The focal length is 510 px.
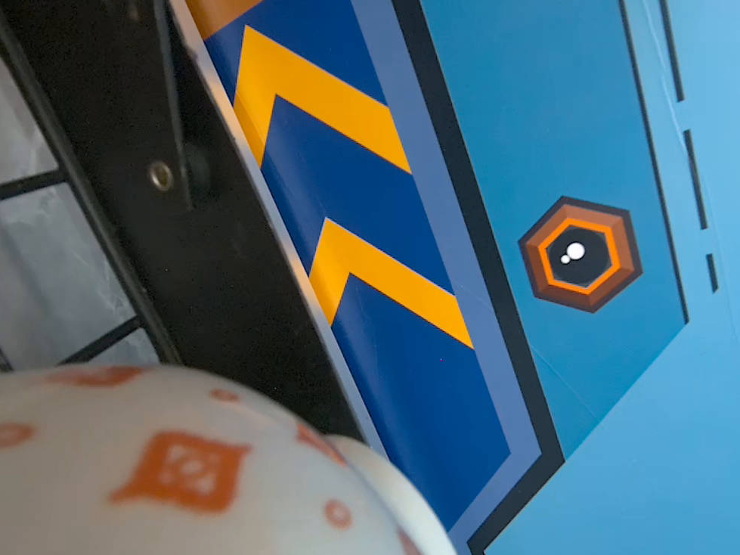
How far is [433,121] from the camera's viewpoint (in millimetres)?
211

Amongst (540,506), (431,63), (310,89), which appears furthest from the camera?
(540,506)

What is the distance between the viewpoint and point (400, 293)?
24.8 cm

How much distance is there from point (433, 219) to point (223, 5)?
0.406ft

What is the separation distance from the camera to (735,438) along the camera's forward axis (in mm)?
209

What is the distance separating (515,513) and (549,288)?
12.9cm

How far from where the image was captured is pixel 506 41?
0.622 feet

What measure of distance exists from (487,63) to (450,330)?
4.34 inches

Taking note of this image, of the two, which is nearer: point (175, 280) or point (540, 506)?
point (175, 280)

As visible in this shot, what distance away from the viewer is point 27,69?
0.388 feet

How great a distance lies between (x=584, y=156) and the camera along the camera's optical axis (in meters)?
0.193

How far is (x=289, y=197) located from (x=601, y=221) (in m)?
0.140

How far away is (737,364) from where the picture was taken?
0.198 metres

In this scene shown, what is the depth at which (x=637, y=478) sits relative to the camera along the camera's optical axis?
0.768ft

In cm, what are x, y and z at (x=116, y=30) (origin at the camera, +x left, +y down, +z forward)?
(4.7, -4.2, 9.9)

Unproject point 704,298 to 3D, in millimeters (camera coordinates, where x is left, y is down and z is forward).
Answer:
(-131, 8, 194)

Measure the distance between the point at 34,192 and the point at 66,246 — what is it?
1.4 centimetres

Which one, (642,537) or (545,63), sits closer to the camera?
(545,63)

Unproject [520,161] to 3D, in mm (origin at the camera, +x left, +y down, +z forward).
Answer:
(-60, -43, 203)

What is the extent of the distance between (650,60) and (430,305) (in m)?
0.126

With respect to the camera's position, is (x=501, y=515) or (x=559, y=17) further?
(x=501, y=515)

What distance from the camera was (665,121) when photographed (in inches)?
7.02

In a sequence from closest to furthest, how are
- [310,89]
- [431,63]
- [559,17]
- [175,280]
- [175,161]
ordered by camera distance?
[175,161] → [175,280] → [559,17] → [431,63] → [310,89]
